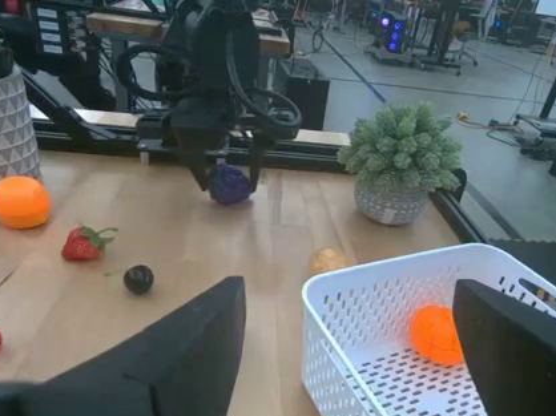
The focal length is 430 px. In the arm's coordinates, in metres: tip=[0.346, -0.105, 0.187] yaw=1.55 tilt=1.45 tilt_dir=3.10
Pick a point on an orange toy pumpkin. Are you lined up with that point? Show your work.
Orange toy pumpkin: at (19, 200)
Spot straight below the gripper: below the image
Offset right in the image ≈ -0.281 m
Offset up in the image ≈ 0.307 m
Image right, in the arm's axes = (cos(yaw), sin(yaw)) = (cos(1.55), sin(1.55)) = (0.021, 1.000)
Image up, in the arm's axes = (-sin(yaw), cos(yaw)) = (-1.000, 0.021)
Move = offset right * image right + offset up * image up = -0.281 * (0.021, 1.000) + 0.307 * (-1.000, 0.021) = (-0.313, -0.275) m
Target = tip + move = (0.346, -0.105) + (-0.313, -0.275) = (0.033, -0.380) m
Distance to move = sqrt((-0.313)^2 + (-0.275)^2) = 0.417 m
Lined up (within 0.02 m)? 0.417 >= 0.02, so no
